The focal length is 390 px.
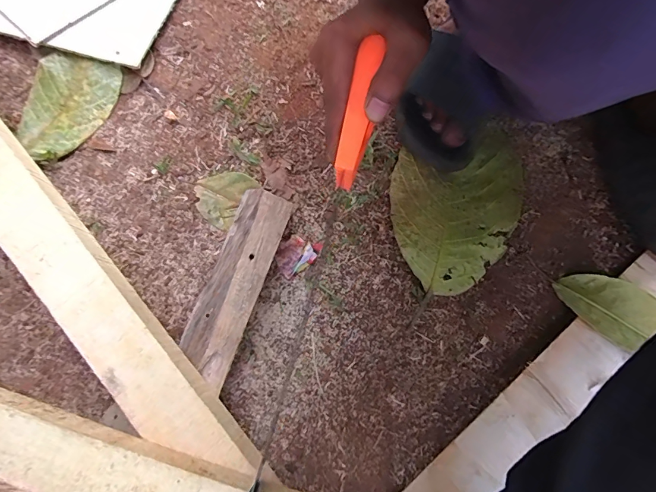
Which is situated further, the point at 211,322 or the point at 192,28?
the point at 192,28

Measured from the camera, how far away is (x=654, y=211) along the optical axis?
416mm

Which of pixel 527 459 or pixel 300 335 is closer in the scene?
pixel 527 459

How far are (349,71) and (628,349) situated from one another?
0.39 metres

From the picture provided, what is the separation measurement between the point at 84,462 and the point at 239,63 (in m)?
0.45

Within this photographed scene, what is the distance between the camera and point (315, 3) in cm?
52.8

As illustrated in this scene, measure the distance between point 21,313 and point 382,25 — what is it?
1.472 ft

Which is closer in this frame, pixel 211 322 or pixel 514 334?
pixel 211 322

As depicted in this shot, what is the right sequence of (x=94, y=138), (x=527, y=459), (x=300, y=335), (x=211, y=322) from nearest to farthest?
(x=527, y=459) → (x=211, y=322) → (x=300, y=335) → (x=94, y=138)

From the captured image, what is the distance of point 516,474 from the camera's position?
0.24m

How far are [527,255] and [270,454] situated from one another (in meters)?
0.35

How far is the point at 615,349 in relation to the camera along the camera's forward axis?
0.39 meters

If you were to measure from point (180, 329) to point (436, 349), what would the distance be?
0.27m

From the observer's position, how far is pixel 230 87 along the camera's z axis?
49.0cm

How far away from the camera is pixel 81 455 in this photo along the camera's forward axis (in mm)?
284

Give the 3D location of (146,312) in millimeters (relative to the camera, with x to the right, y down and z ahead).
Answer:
(-168, 62, 360)

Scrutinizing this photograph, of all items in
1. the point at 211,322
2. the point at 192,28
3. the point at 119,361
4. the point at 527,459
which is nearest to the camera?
the point at 527,459

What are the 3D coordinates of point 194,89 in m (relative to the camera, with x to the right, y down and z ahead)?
(-0.168, -0.197, 0.489)

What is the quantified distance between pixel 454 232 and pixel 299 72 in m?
0.28

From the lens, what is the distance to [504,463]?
35.5cm

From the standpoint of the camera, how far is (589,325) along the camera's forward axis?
0.41m

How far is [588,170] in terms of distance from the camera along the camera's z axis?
46.9 centimetres

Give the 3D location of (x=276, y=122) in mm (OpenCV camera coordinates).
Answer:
(-64, -152, 479)
